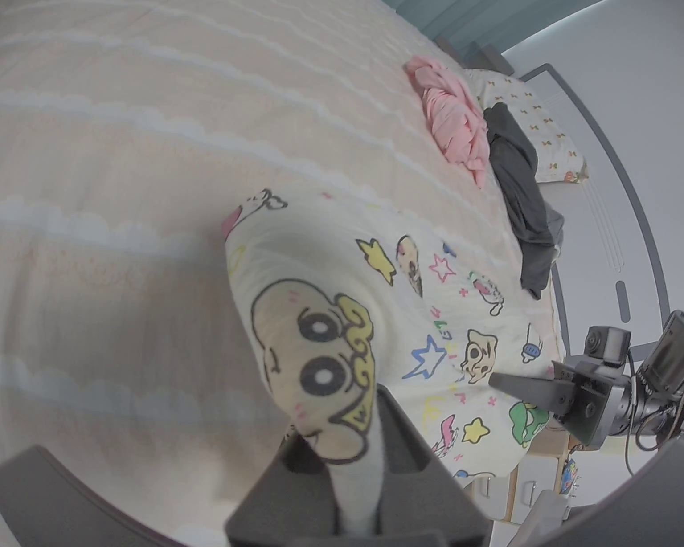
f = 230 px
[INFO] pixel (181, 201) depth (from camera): 10.9 centimetres
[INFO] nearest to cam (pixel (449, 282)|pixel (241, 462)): Pixel (241, 462)
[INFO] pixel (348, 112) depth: 20.7 centimetres
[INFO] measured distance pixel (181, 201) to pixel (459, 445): 23.0 centimetres
